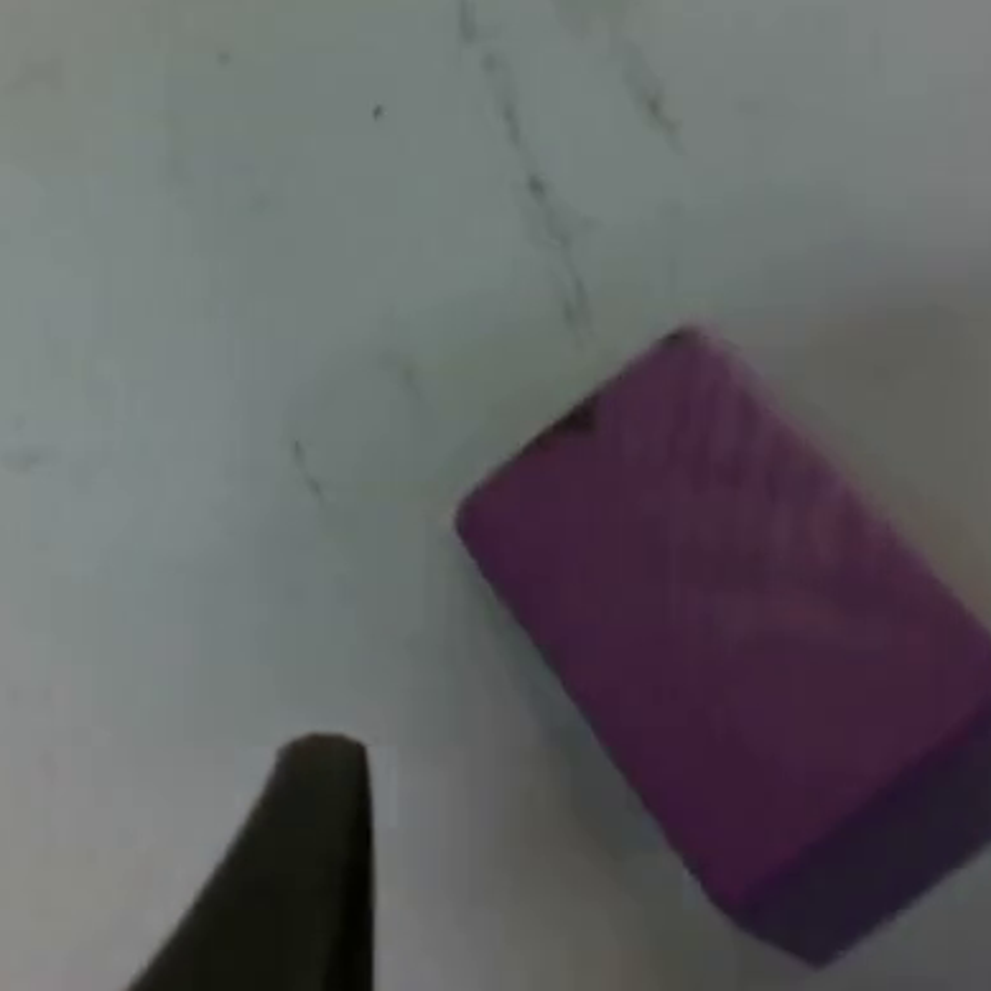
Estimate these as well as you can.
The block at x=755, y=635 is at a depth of 5.0 inches.
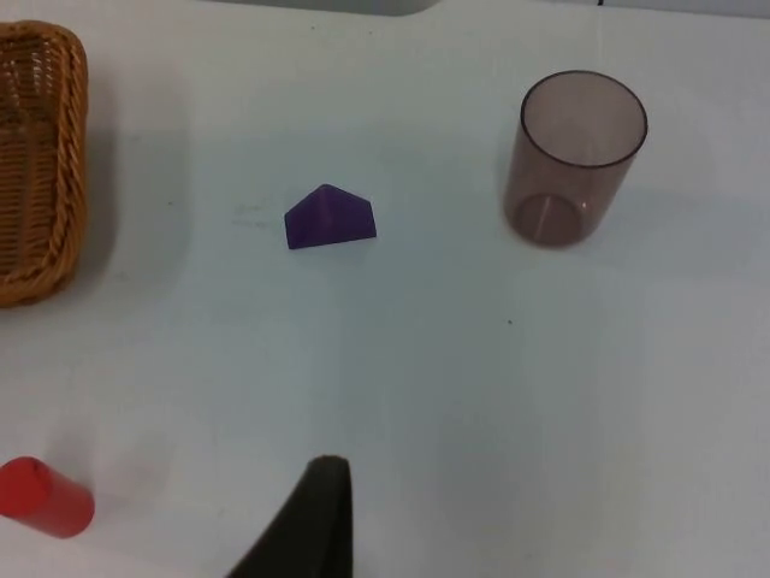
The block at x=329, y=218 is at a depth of 18.1 inches.
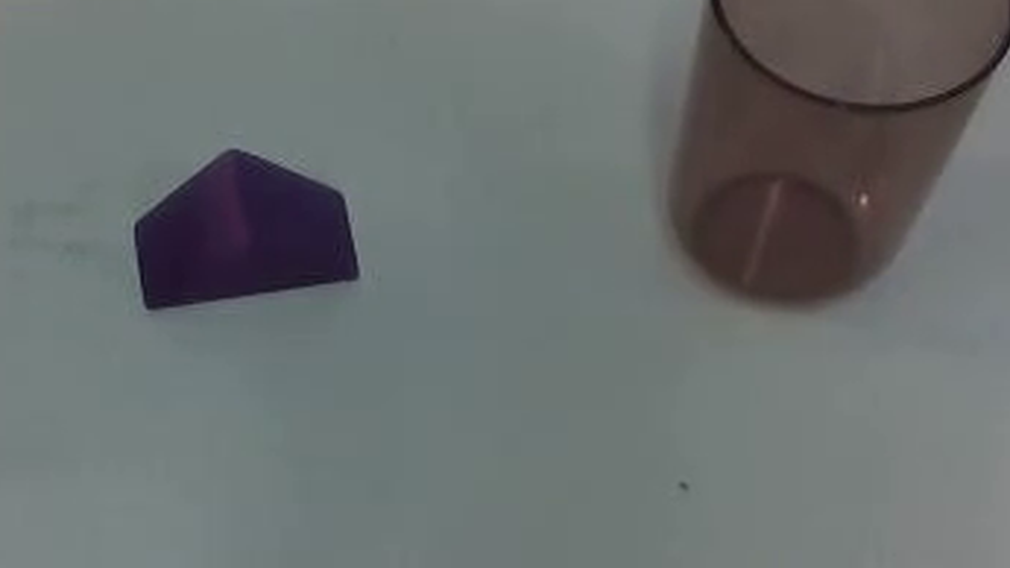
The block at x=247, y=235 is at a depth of 18.1 inches.
